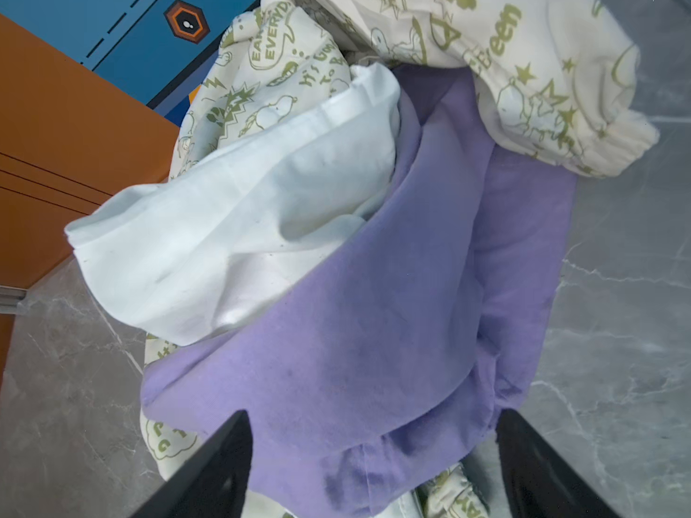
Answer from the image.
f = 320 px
<question>Which direction, left or right, would you tug the white cloth at column 192, row 250 to get it nearer the middle of the image?
1) right 2) left</question>
<answer>1</answer>
<question>Nudging the white cloth at column 192, row 250 so it sits further from the image's vertical centre line means moving it which way, right or left?
1) left 2) right</question>
<answer>1</answer>
